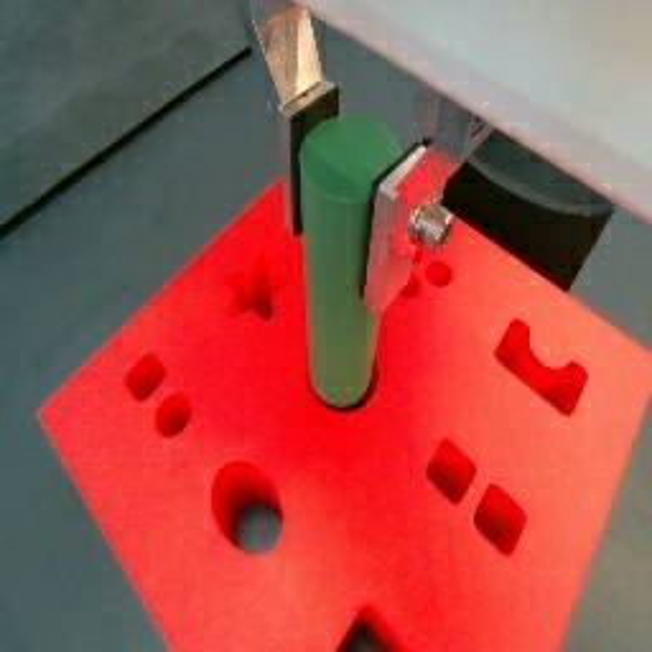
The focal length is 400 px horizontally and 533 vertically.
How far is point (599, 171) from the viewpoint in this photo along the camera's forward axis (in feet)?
0.20

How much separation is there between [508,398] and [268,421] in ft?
0.39

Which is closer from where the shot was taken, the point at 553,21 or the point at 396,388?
the point at 553,21

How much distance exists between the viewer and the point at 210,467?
186mm

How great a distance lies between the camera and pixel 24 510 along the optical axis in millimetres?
230

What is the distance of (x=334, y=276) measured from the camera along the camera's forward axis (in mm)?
136

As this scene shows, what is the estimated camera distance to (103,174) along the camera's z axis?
0.36 meters

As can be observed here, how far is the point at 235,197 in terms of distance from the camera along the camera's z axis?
338 mm

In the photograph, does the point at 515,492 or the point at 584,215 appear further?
the point at 584,215

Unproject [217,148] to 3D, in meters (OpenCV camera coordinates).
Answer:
(-0.093, -0.124, 0.366)

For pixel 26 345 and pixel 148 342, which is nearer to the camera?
pixel 148 342

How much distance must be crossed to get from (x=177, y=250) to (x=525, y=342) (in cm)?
25.0

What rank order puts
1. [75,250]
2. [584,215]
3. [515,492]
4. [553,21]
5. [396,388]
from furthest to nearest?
[75,250] > [584,215] > [396,388] > [515,492] > [553,21]

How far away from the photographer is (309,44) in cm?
12.0

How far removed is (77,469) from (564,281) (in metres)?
0.29

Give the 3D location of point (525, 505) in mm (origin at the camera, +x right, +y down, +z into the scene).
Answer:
(91, 58, 174)

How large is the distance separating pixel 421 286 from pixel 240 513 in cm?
13.9

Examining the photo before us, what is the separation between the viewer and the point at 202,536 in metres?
0.17

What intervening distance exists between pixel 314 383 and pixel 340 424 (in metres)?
0.02

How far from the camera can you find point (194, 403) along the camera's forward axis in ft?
0.66

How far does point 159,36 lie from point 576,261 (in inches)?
15.28

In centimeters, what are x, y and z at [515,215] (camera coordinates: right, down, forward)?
(12.7, -5.5, 25.5)

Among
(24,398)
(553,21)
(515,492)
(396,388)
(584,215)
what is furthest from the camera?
(24,398)
